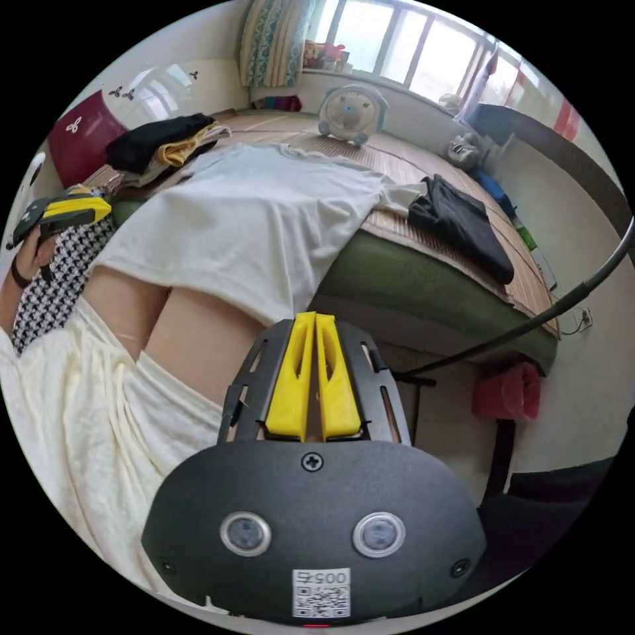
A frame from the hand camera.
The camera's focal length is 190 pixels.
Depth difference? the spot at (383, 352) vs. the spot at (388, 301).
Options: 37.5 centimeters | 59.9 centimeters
37.5 centimeters
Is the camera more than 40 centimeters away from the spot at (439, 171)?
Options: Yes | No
Yes
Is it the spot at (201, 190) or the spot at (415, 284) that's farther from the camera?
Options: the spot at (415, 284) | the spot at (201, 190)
the spot at (415, 284)
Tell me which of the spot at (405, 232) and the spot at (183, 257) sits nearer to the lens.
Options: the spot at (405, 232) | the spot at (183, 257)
the spot at (183, 257)
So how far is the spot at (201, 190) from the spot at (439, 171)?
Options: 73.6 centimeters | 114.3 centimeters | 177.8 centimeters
114.3 centimeters
